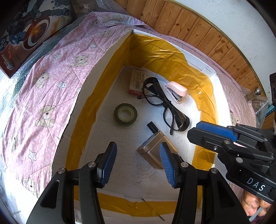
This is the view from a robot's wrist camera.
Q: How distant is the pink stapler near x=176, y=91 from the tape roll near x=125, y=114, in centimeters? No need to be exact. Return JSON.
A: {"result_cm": 13}
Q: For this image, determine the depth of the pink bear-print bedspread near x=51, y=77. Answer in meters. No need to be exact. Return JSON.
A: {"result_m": 0.20}
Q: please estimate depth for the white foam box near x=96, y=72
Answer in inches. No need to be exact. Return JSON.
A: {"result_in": 4}
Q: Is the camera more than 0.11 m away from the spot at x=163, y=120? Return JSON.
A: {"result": true}
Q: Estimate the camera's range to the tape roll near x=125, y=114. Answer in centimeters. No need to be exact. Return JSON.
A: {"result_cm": 21}
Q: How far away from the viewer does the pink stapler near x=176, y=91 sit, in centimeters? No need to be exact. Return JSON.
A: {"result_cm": 24}
